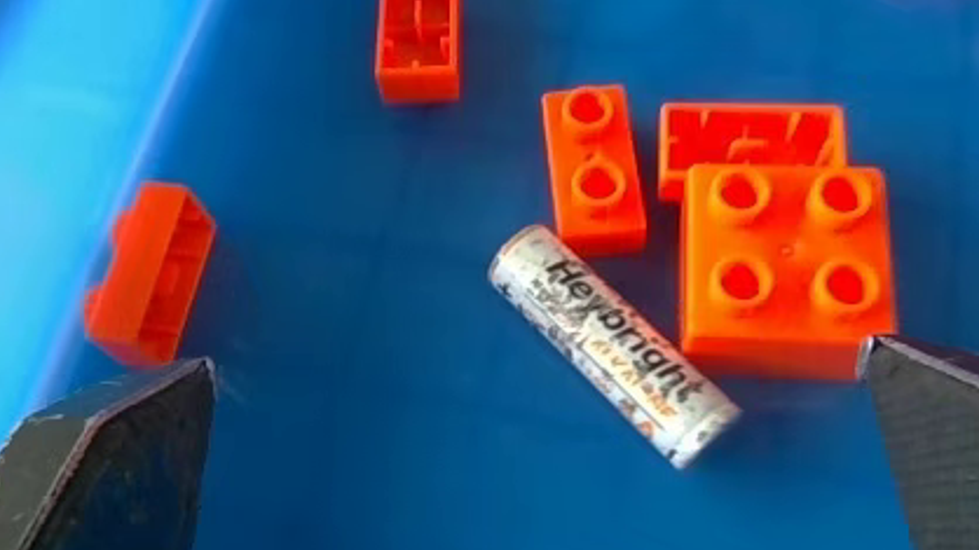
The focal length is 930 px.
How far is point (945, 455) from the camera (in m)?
0.09
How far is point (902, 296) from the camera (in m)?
0.16
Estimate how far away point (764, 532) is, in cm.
14.4
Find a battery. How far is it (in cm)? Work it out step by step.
Pixel: (617, 347)
Opposite edges: (508, 240), (710, 442)
Size in pixels = sqrt((710 - 508)^2 + (442 - 240)^2) = 286 px
True size: about 4.6 cm
Depth = focal length * true size / size in pixels = 930 * 4.6 / 286 = 15.0 cm
